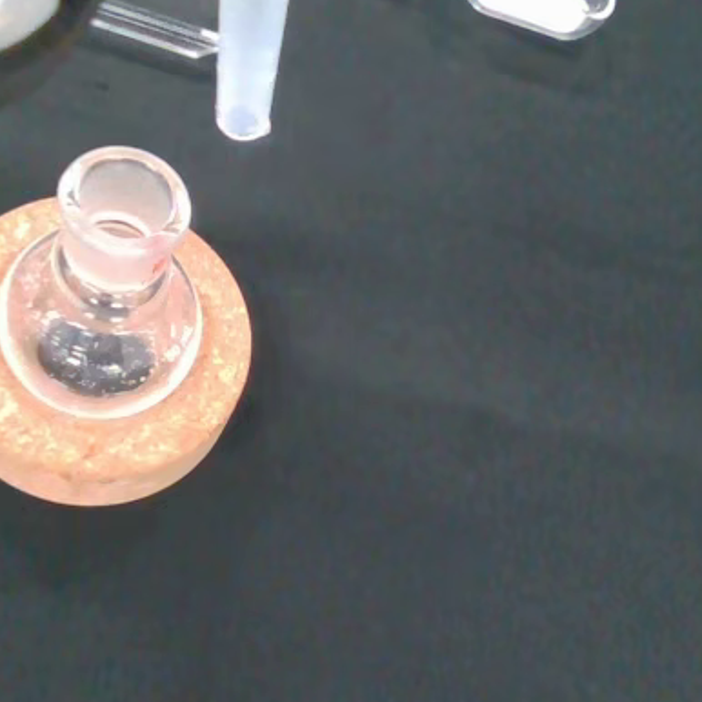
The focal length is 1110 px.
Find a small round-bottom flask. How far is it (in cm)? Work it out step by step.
Location: (99, 311)
Endpoints: (2, 282), (190, 282)
Size in pixels = 190 - 2 = 188 px
Physical size ≈ 4.5 cm
Depth = focal length · physical size / size in pixels = 1110 · 4.5 / 188 = 26.6 cm
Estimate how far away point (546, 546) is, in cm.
33.5
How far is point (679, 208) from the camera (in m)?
0.398
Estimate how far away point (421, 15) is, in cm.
39.3
